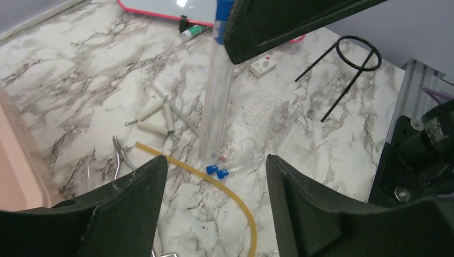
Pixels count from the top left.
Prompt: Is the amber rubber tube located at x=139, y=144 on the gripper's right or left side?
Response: Left.

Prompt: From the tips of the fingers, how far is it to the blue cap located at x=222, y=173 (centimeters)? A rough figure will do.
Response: 23 cm.

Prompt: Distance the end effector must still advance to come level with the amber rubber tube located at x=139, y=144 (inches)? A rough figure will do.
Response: 6 in.

